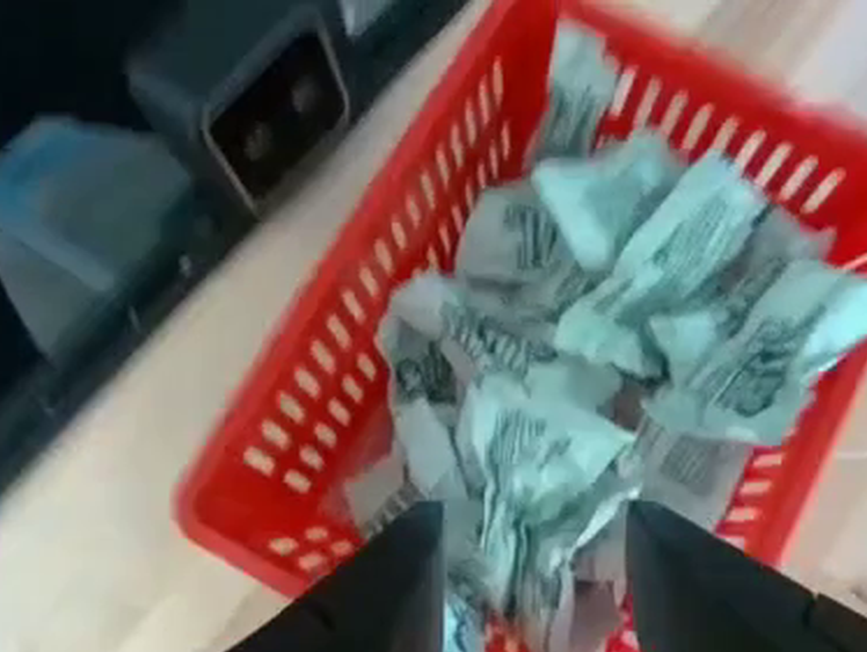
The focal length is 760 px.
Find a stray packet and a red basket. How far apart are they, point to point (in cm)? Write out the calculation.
Stray packet: at (601, 193), depth ~ 16.9 cm
Red basket: at (307, 425), depth ~ 18.2 cm
Offset across the image ~ 8.6 cm
Depth offset = 18.2 - 16.9 = 1.3 cm
Total distance = sqrt(offset across the image**2 + depth offset**2) = sqrt(8.6**2 + 1.3**2) = 8.7 cm
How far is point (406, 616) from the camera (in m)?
0.07
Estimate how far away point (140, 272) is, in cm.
22.0
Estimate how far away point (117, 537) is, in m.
0.21
